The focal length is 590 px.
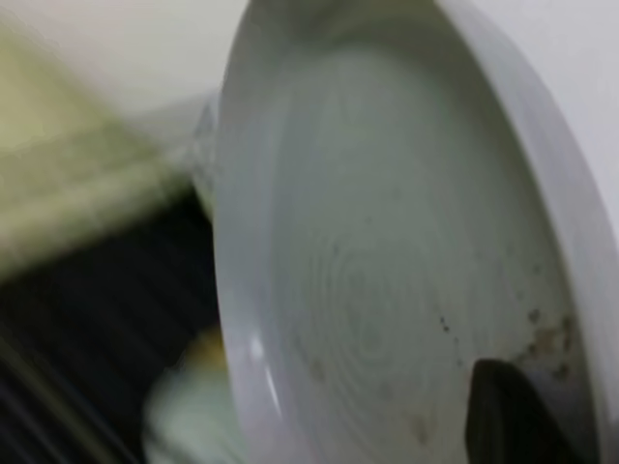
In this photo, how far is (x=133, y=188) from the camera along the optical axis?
1.729 feet

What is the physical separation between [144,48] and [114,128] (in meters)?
0.080

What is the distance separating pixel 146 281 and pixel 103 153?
0.493 ft

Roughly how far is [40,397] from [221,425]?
0.417 ft

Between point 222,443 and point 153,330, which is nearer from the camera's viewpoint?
point 222,443

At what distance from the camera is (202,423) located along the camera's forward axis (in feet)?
1.106

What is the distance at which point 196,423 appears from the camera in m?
0.340

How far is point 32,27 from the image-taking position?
61.9 cm

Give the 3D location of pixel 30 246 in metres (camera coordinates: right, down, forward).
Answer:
(-0.198, -0.002, 0.437)

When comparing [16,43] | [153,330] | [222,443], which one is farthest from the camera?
[16,43]

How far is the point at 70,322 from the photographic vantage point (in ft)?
1.350

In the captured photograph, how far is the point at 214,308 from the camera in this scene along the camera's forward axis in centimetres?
47.6

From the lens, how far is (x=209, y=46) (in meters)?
0.497

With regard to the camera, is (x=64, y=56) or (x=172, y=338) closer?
(x=172, y=338)

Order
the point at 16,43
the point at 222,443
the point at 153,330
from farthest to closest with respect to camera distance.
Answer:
1. the point at 16,43
2. the point at 153,330
3. the point at 222,443

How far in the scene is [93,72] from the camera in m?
0.604

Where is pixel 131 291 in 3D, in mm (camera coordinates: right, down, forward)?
(-128, 32, 450)

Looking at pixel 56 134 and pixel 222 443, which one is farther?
pixel 56 134

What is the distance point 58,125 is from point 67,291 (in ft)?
0.628

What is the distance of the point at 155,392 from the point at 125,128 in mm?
283

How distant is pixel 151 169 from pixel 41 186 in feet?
0.339

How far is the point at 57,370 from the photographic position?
1.270ft

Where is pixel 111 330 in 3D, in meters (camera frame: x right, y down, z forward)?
(-0.134, 0.058, 0.422)
